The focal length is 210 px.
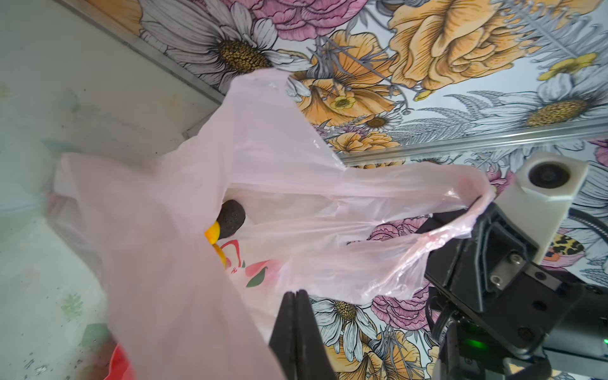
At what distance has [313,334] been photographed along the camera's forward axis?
0.068 meters

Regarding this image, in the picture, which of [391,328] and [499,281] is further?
[391,328]

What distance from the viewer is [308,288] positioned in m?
0.227

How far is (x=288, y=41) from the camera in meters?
0.389

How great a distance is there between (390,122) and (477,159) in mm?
310

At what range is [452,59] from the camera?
401mm

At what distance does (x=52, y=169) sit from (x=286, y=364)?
1.356ft

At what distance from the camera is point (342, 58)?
1.364 ft

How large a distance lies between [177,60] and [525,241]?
1.921 feet

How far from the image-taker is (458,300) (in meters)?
0.166

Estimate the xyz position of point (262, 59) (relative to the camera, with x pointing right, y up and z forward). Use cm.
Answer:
(-6.7, 23.3, 43.1)

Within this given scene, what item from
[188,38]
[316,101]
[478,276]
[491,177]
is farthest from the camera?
[491,177]

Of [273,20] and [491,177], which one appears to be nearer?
[273,20]

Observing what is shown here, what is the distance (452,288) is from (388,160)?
2.294 feet

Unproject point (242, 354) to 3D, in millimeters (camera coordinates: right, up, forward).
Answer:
(-16, -47, 62)

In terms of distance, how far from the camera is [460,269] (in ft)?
0.498

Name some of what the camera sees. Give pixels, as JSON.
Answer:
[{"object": "avocado", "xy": [232, 215]}]

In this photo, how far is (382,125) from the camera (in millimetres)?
641
